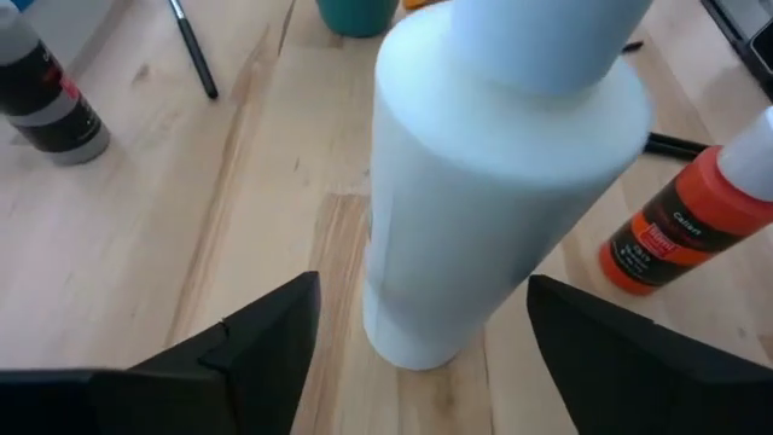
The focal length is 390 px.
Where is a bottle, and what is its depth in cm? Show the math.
Pixel: (713, 207)
Opposite edges: (678, 175), (726, 248)
Apparent size = √((726 − 678)² + (248 − 175)²) = 87 px
Physical size ≈ 3.3 cm
Depth = focal length × physical size ÷ apparent size = 390 × 3.3 ÷ 87 = 14.8 cm
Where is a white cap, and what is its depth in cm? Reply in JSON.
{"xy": [540, 44], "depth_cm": 5.2}
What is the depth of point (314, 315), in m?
0.10
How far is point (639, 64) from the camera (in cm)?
29.7
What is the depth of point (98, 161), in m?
0.21
